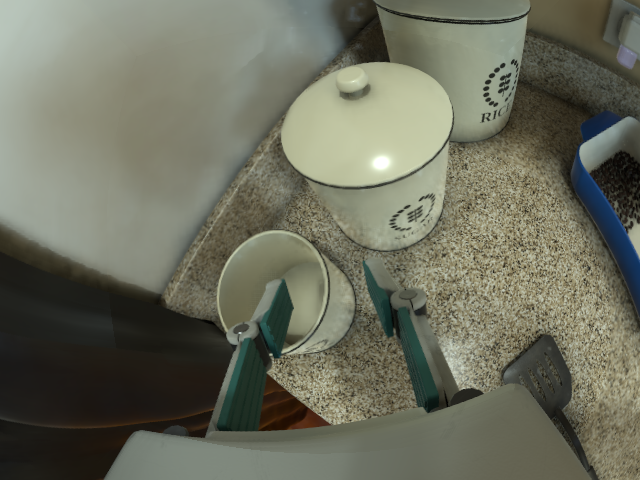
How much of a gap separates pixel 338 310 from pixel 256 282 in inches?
4.66

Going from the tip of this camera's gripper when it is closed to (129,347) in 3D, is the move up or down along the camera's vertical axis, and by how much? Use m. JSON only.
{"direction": "down", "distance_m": 0.059}

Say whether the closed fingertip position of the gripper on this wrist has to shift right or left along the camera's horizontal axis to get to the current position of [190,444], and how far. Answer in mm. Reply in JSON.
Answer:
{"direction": "left", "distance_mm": 33}

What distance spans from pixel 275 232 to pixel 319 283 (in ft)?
0.359

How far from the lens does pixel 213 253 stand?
0.325 metres

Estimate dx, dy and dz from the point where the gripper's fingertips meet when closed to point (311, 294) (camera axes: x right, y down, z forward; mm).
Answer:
(-15, 33, 172)

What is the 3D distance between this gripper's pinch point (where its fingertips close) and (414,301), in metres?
0.067

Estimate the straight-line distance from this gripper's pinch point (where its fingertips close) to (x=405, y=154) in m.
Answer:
0.111

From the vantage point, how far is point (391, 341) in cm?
29.0

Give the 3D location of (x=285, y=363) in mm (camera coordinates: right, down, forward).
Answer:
(-44, 158, 322)

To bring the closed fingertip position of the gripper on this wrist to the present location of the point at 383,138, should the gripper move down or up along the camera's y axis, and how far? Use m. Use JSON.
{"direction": "up", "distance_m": 0.108}

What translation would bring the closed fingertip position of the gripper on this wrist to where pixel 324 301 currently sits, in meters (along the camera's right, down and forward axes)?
(-0.001, 0.015, 0.052)

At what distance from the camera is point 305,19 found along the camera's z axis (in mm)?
278

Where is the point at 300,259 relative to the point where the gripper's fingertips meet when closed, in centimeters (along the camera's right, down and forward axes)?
(-2.9, -1.1, 17.6)

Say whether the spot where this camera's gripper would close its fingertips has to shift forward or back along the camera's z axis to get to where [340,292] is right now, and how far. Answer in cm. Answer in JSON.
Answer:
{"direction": "forward", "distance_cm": 9.3}

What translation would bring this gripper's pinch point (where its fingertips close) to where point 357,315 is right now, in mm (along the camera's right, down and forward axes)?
(40, 54, 146)

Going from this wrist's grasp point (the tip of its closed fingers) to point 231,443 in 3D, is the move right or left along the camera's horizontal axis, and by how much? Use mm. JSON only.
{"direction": "left", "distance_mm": 23}

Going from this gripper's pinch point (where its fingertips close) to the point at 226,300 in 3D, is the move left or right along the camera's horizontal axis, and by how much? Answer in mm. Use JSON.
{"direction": "left", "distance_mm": 103}

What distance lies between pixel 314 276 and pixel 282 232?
0.107 meters

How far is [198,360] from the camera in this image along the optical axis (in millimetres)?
269
